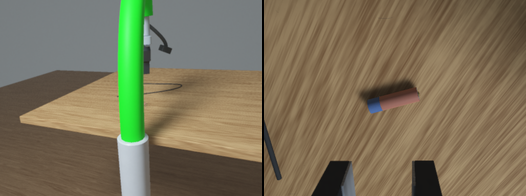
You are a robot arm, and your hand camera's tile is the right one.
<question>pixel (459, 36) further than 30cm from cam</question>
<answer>no</answer>
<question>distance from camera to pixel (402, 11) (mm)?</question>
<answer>197mm</answer>
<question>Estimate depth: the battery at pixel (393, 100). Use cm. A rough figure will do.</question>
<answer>21cm</answer>
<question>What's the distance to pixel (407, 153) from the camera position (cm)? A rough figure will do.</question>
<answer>25cm</answer>
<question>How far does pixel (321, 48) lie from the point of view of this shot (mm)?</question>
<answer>212mm</answer>
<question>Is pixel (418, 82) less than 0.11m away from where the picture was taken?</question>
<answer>no</answer>
